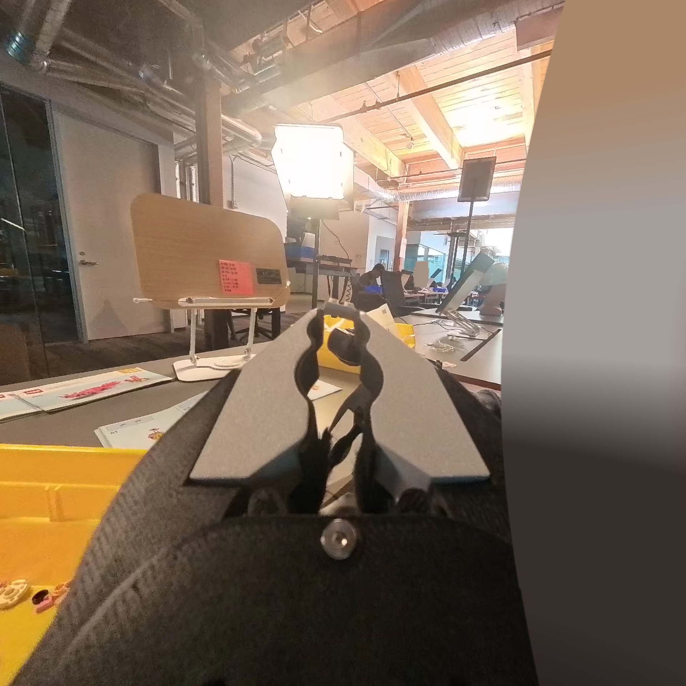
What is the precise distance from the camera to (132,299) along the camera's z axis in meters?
3.677

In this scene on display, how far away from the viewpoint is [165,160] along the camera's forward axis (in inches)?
144.55

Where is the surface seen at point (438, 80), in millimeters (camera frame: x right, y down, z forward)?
(1213, -3344, 3668)

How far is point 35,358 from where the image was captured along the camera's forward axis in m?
2.501

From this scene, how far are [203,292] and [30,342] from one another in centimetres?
325.8

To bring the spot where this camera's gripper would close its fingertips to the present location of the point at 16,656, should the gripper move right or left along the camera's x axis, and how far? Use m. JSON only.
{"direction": "left", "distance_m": 0.188}

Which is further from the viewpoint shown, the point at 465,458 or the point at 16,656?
the point at 16,656

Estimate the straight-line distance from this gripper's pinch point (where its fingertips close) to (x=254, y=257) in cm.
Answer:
64.4

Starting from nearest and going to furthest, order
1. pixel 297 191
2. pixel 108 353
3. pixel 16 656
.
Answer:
pixel 16 656 < pixel 297 191 < pixel 108 353

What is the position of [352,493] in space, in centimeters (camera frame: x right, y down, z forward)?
(1.0, 15.0, 28.6)

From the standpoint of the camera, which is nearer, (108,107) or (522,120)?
(108,107)

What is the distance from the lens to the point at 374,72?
240.7 cm

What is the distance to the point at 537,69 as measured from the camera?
319.3cm

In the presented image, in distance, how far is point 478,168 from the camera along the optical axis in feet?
7.683

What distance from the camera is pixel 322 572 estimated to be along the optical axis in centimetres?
4.6

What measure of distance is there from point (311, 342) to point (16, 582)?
0.288 metres

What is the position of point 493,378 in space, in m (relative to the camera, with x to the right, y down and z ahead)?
(0.382, 0.090, 0.729)

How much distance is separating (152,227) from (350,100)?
4.727m

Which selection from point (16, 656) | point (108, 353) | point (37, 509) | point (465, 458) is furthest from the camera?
point (108, 353)

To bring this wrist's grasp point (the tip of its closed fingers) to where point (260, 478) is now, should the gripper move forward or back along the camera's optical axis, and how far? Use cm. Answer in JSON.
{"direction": "back", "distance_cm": 8.8}

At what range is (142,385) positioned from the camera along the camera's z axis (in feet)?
1.814

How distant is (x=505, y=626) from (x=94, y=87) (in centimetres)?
474.4

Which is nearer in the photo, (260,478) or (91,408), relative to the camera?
(260,478)

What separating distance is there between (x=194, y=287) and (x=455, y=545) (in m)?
0.677

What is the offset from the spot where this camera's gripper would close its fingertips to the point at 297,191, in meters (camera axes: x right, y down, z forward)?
(-0.176, -0.565, 0.949)

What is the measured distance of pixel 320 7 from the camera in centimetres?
275.0

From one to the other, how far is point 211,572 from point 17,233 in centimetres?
467.3
